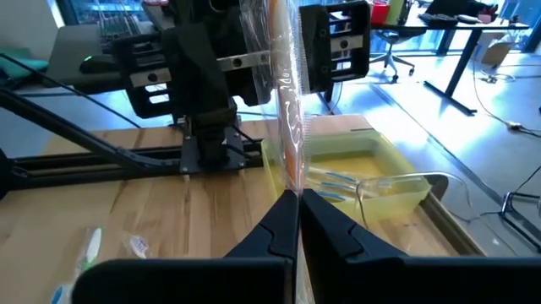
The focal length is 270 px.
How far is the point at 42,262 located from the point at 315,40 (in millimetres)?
456

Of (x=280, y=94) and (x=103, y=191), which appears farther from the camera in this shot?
(x=103, y=191)

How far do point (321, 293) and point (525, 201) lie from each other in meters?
2.252

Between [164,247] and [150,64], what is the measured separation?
303 mm

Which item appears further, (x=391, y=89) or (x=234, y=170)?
(x=391, y=89)

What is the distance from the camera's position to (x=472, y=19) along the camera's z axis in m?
2.206

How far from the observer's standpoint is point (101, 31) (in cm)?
98.8

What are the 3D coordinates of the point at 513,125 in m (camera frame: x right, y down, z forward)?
(2.137, -0.234, 2.438)

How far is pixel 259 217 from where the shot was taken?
45.6 centimetres

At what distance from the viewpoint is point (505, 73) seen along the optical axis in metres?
3.440

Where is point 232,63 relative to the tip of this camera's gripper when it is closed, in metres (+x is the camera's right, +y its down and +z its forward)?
(-0.042, -0.081, 0.086)

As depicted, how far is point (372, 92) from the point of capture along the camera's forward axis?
9.771ft

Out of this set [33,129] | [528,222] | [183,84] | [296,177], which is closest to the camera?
[296,177]

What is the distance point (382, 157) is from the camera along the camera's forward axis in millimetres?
558

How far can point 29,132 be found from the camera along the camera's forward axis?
201.4 cm

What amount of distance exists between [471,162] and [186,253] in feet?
7.429

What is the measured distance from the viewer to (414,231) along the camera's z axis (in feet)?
1.455

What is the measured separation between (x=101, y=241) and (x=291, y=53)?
1.430 feet

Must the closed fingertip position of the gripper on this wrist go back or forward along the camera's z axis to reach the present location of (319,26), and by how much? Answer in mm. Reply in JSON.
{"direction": "forward", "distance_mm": 83}

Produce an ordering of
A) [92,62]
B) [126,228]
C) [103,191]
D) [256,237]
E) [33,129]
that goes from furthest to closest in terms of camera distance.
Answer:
1. [33,129]
2. [92,62]
3. [103,191]
4. [126,228]
5. [256,237]

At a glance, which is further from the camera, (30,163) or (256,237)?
(30,163)

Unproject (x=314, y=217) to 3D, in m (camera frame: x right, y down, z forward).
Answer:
(0.011, 0.019, 0.079)

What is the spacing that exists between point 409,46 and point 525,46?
195.3cm

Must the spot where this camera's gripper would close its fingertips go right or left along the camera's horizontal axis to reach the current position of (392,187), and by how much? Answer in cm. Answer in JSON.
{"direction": "right", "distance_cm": 17.6}

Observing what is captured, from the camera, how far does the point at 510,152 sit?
2126mm

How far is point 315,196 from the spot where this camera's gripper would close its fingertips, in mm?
14

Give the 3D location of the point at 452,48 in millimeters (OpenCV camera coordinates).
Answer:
(2411, -1407, 3702)
